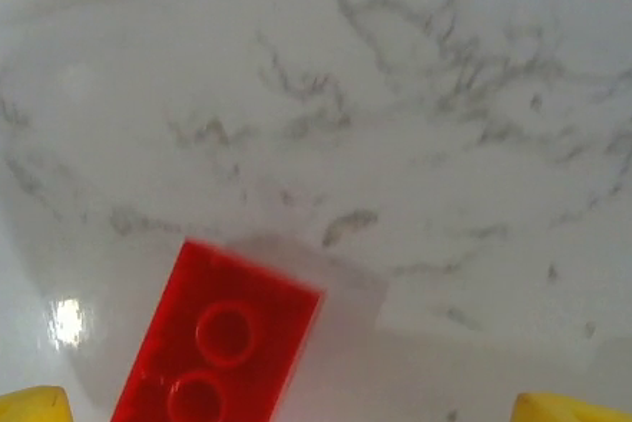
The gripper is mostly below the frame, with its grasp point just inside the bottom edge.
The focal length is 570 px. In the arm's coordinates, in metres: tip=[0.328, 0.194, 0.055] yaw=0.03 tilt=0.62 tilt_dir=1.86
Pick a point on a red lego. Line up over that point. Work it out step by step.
Red lego: at (228, 327)
Going straight down, the gripper lands at: (325, 382)
Offset right in the picture ~ -0.018 m
Offset up in the picture ~ 0.014 m
Picture right, in the arm's axes = (cos(yaw), sin(yaw)) = (cos(0.03), sin(0.03)) = (1.000, 0.030)
Picture up, in the arm's axes = (-sin(yaw), cos(yaw)) = (-0.030, 1.000)
Move = offset right * picture right + offset up * picture up = -0.018 * (1.000, 0.030) + 0.014 * (-0.030, 1.000) = (-0.018, 0.013) m
New position = tip + move = (0.328, 0.194) + (-0.018, 0.013) = (0.310, 0.207) m
Length of the move = sqrt((-0.018)**2 + 0.013**2) = 0.022 m
Lined up before moving (within 0.02 m)? 0.022 >= 0.02, so no
